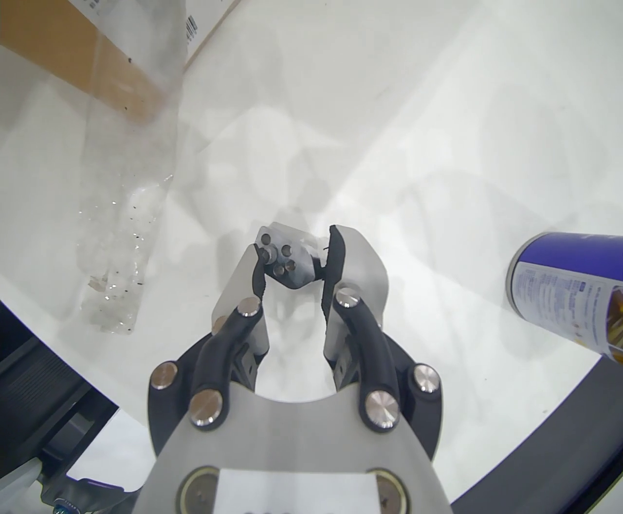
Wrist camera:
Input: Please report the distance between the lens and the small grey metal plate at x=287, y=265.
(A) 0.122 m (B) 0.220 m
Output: A
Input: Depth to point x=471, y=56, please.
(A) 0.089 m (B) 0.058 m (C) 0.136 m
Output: C
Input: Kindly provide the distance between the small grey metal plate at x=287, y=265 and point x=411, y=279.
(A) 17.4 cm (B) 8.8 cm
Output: B
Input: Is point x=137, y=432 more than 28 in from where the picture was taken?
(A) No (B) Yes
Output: A
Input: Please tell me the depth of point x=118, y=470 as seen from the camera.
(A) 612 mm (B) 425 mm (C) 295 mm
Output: B
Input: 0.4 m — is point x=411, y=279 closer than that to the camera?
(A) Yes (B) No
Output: A
